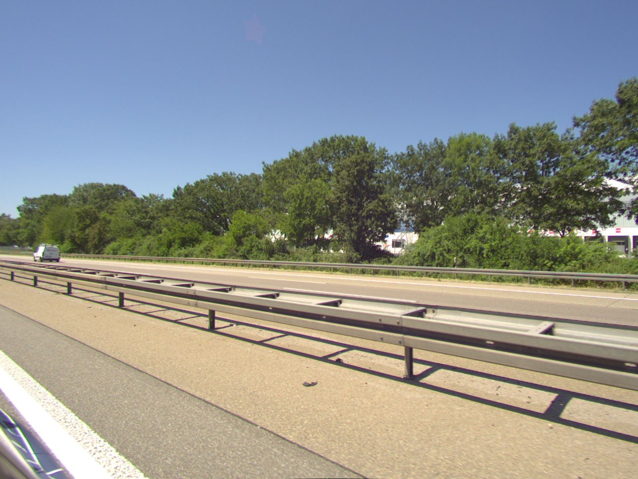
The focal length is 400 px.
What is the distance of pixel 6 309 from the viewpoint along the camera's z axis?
9.92 meters

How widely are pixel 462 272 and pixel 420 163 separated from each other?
20.8 metres

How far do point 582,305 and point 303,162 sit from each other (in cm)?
4228

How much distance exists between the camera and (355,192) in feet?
100

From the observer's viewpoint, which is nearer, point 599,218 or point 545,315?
point 545,315

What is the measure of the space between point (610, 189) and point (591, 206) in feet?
9.54

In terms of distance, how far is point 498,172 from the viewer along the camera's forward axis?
35350 mm

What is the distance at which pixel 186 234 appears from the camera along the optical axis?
53023 millimetres

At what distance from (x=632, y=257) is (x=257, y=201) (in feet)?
176

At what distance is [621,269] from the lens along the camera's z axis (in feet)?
64.4

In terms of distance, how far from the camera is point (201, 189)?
64.4m

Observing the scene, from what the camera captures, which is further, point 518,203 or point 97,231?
point 97,231

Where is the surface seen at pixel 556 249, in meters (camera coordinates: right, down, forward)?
(13.11, 0.55, 21.39)

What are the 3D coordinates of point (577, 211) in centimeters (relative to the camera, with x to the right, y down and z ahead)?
(2493, -262, 3724)

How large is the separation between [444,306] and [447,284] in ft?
35.7

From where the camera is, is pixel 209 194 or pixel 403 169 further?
pixel 209 194

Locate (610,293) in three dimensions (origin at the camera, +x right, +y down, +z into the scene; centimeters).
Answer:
(1238, 223, 1631)

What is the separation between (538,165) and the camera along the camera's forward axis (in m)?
33.1

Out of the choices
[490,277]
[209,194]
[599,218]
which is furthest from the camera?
[209,194]

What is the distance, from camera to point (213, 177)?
224 feet

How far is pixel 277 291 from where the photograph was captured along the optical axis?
14.5 metres

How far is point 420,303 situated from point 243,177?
62.5 metres

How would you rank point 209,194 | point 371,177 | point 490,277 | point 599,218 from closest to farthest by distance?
point 490,277 → point 371,177 → point 599,218 → point 209,194
